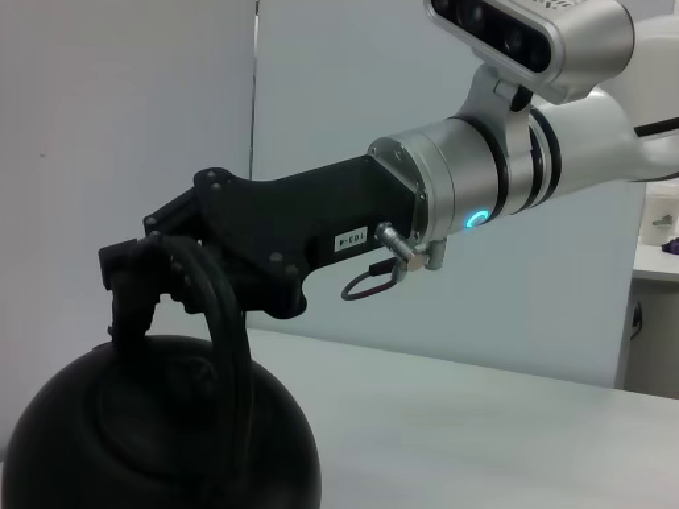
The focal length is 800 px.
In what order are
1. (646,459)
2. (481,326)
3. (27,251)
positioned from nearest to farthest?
(27,251) → (646,459) → (481,326)

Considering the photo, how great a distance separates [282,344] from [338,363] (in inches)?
3.30

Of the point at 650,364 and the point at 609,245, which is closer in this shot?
the point at 609,245

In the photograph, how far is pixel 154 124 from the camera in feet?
2.355

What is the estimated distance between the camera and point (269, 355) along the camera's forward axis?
844mm

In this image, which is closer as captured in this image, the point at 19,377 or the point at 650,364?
the point at 19,377

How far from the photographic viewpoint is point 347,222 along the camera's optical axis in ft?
1.204

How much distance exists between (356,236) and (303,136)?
0.534 meters

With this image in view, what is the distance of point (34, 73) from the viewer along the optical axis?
22.26 inches

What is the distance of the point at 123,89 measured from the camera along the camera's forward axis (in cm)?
66.7

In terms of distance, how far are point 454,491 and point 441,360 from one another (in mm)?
294

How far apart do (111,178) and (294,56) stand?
0.300 meters

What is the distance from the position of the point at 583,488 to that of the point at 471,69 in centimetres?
42.8

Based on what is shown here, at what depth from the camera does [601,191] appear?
80.0 cm

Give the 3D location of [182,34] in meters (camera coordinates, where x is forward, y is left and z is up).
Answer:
(0.747, 0.145, 0.203)

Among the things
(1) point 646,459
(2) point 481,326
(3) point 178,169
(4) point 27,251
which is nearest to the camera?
(4) point 27,251

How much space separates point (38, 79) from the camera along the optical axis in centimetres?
56.9

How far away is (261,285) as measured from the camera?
343 millimetres

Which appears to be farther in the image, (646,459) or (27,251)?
(646,459)

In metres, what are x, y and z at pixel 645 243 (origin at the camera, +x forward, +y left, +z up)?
(2.127, -0.788, 0.028)

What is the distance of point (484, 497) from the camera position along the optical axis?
563 mm

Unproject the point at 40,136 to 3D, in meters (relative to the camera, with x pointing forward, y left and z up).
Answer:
(0.578, 0.216, 0.085)

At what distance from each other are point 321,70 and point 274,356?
0.312 meters
